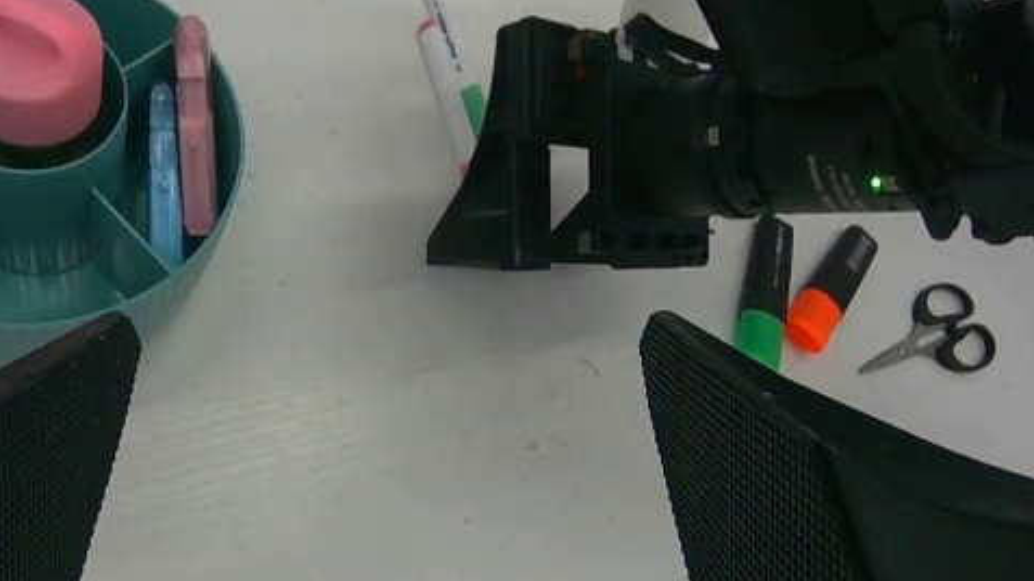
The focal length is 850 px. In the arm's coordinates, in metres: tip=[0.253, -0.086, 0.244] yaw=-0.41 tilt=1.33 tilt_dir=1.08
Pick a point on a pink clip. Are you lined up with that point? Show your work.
Pink clip: pixel (191, 37)
Spot straight below the gripper: (212, 536)
Error right in the image ≈ -0.040 m
Error up in the image ≈ 0.159 m
Image right, in the arm's axes = (cos(yaw), sin(yaw)) = (cos(-0.41), sin(-0.41)) = (0.917, -0.399)
Image up, in the arm's axes = (-sin(yaw), cos(yaw)) = (0.399, 0.917)
Move = error right × image right + error up × image up = -0.040 × (0.917, -0.399) + 0.159 × (0.399, 0.917) = (0.027, 0.162) m
Target = tip + move = (0.253, -0.086) + (0.027, 0.162) = (0.280, 0.076) m
Distance to move = √(0.027² + 0.162²) = 0.164 m
Lined up (within 0.02 m)? 0.164 ≥ 0.02, so no
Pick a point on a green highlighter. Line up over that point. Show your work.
Green highlighter: pixel (770, 252)
Spot straight below the gripper: (212, 536)
Error right in the image ≈ 0.304 m
Error up in the image ≈ 0.170 m
Image right, in the arm's axes = (cos(yaw), sin(yaw)) = (cos(-0.41), sin(-0.41)) = (0.917, -0.399)
Image up, in the arm's axes = (-sin(yaw), cos(yaw)) = (0.399, 0.917)
Move = error right × image right + error up × image up = 0.304 × (0.917, -0.399) + 0.170 × (0.399, 0.917) = (0.347, 0.035) m
Target = tip + move = (0.253, -0.086) + (0.347, 0.035) = (0.600, -0.051) m
Distance to move = √(0.347² + 0.035²) = 0.349 m
Lined up already (within 0.02 m)? 0.349 ≥ 0.02, so no
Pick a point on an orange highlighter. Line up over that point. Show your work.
Orange highlighter: pixel (818, 308)
Spot straight below the gripper: (212, 536)
Error right in the image ≈ 0.330 m
Error up in the image ≈ 0.137 m
Image right, in the arm's axes = (cos(yaw), sin(yaw)) = (cos(-0.41), sin(-0.41)) = (0.917, -0.399)
Image up, in the arm's axes = (-sin(yaw), cos(yaw)) = (0.399, 0.917)
Move = error right × image right + error up × image up = 0.330 × (0.917, -0.399) + 0.137 × (0.399, 0.917) = (0.357, -0.006) m
Target = tip + move = (0.253, -0.086) + (0.357, -0.006) = (0.610, -0.092) m
Distance to move = √(0.357² + (-0.006)²) = 0.357 m
Lined up already (within 0.02 m)? 0.357 ≥ 0.02, so no
